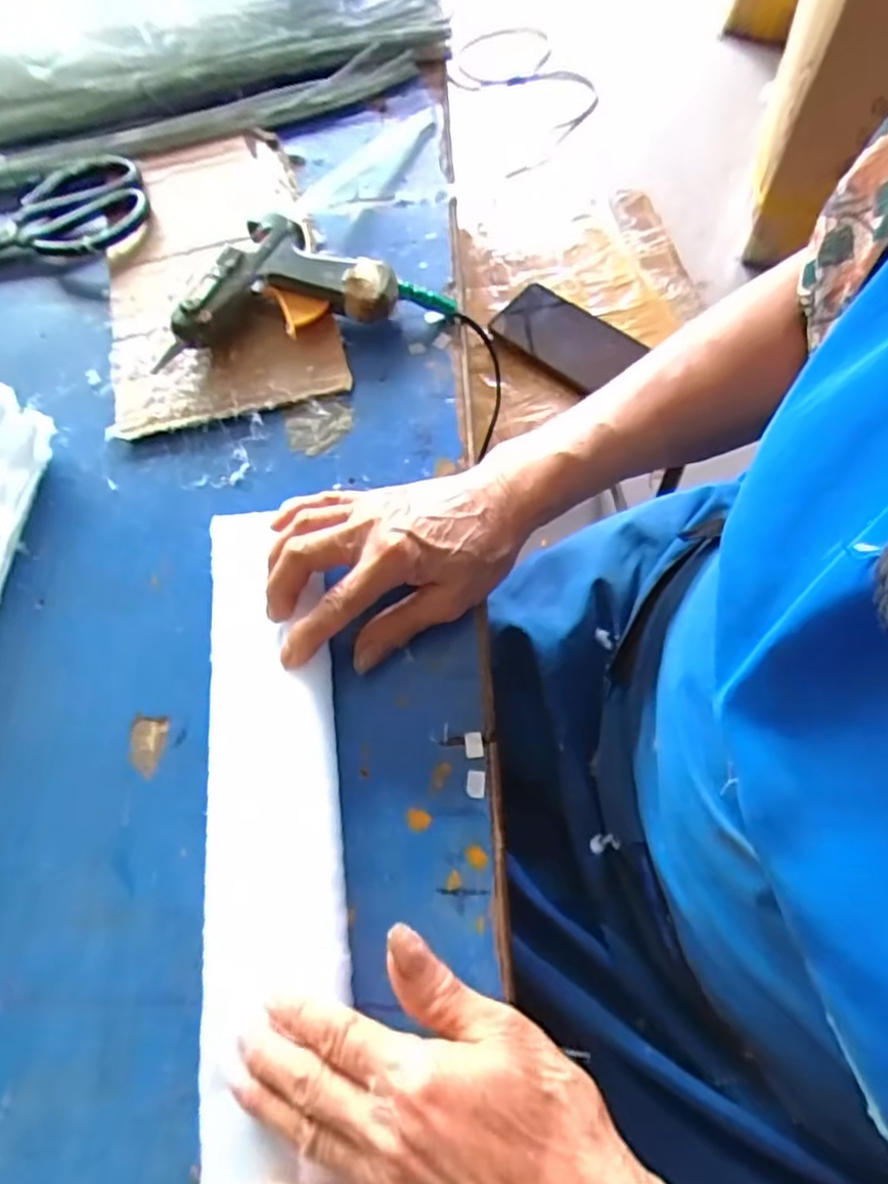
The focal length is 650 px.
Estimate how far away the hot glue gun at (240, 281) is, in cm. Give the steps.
Edge pixels: (169, 325), (393, 272)
Physical span ≈ 15.1 cm
Apparent span = √((393 - 169)² + (325 - 272)²) = 230 px
Depth = focal length · physical span / apparent span = 650 · 15.1 / 230 = 42.7 cm
